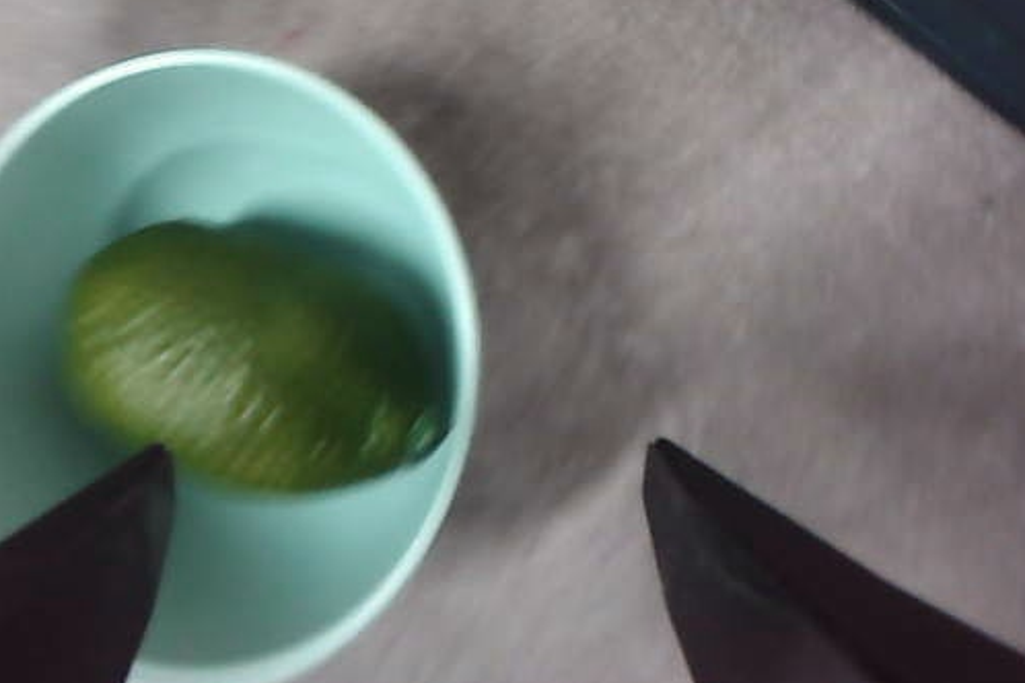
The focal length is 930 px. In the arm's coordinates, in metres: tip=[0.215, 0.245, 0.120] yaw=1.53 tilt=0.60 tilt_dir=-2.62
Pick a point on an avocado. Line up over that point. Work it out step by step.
Avocado: pixel (245, 354)
Where the gripper would land: (549, 431)
Gap right in the image ≈ -0.052 m
Gap up in the image ≈ 0.016 m
Image right, in the arm's axes = (cos(yaw), sin(yaw)) = (cos(1.53), sin(1.53)) = (0.041, 0.999)
Image up, in the arm's axes = (-sin(yaw), cos(yaw)) = (-0.999, 0.041)
Move = gap right × image right + gap up × image up = -0.052 × (0.041, 0.999) + 0.016 × (-0.999, 0.041) = (-0.018, -0.051) m
Target = tip + move = (0.215, 0.245) + (-0.018, -0.051) = (0.197, 0.194) m
Length of the move = √((-0.018)² + (-0.051)²) = 0.054 m
Lined up to begin with (within 0.02 m)? 0.054 ≥ 0.02, so no
